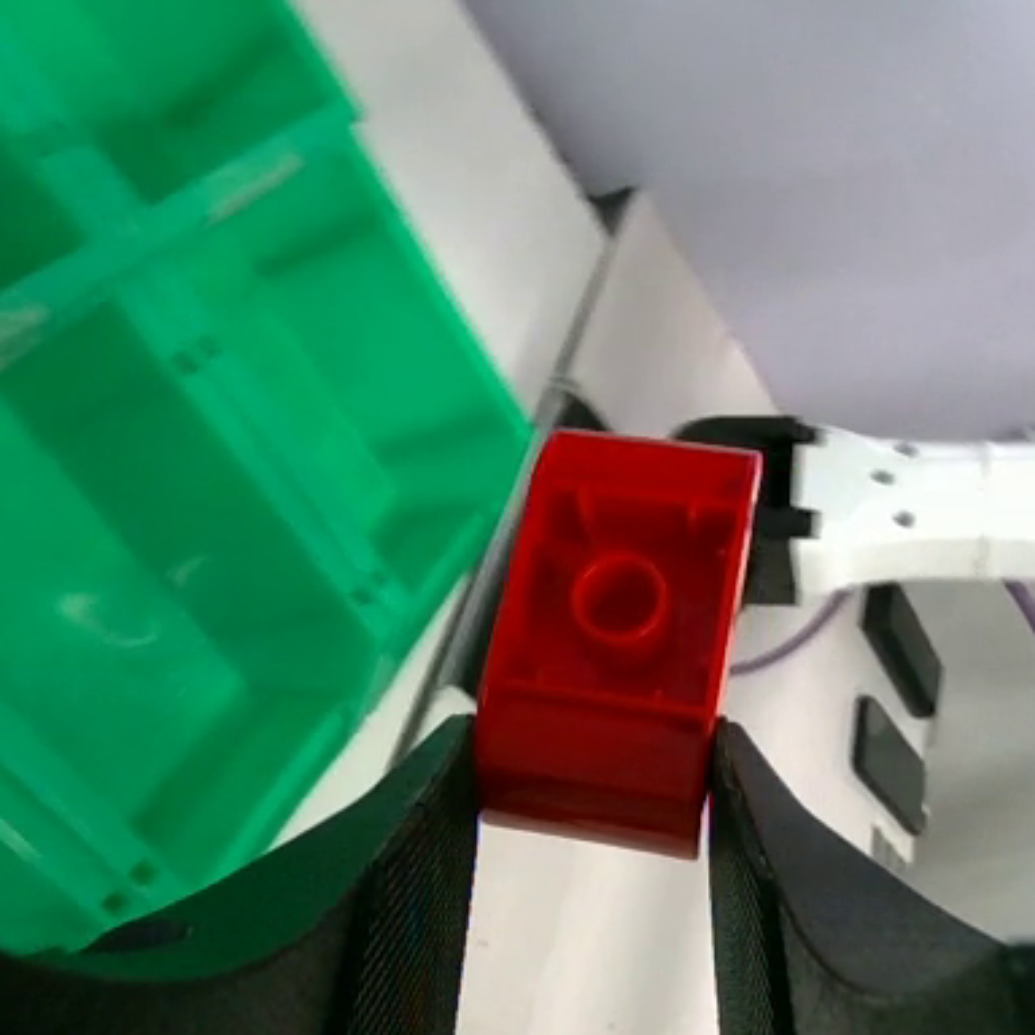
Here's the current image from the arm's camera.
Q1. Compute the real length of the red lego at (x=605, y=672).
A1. 5.6 centimetres

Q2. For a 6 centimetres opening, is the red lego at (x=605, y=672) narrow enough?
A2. yes

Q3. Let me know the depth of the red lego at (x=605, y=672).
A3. 14.1 centimetres

